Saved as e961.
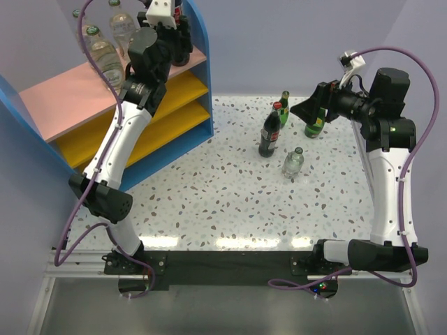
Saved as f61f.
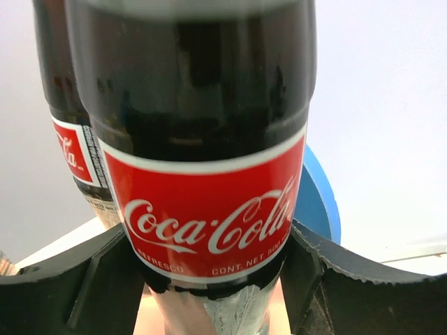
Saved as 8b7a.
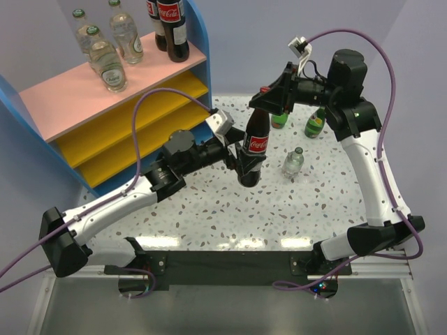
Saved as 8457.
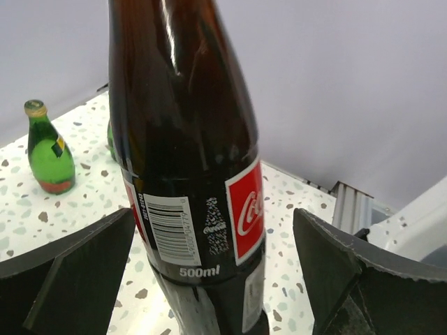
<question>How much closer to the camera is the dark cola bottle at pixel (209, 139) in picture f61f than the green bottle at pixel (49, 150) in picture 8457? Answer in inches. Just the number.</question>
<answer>15.3</answer>
